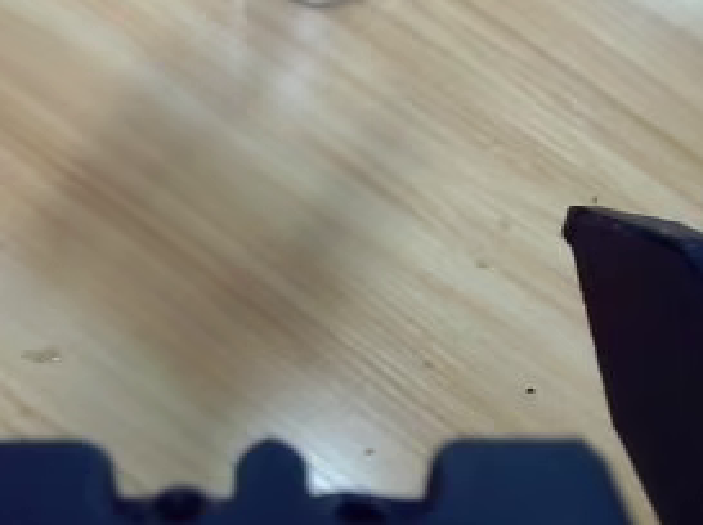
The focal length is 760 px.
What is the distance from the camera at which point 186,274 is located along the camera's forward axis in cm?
27.6

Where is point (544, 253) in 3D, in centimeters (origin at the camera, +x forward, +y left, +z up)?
(30.1, -7.3, 0.3)

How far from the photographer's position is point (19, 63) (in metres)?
0.276

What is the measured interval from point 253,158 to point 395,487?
5.19 inches

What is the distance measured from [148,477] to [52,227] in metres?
0.097

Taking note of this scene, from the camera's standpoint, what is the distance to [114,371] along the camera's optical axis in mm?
267

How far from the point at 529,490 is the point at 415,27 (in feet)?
0.898

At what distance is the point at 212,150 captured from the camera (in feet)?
0.933

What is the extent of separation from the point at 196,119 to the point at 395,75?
0.259ft

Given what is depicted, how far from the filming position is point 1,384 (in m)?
0.259

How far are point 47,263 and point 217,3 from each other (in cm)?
11.9

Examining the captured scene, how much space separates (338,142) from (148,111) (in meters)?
0.073

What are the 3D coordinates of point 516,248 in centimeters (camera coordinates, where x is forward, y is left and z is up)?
(29.9, -6.2, 0.5)

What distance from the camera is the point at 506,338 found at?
0.963ft

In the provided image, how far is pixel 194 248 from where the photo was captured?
27.8 cm

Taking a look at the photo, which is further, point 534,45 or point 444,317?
point 534,45

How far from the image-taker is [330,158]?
29.2 centimetres

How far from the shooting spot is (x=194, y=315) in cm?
27.5

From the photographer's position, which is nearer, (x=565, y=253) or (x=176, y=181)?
(x=176, y=181)

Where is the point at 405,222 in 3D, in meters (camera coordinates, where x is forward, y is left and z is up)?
(0.293, -0.020, 0.015)

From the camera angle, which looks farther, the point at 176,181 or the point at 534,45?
the point at 534,45
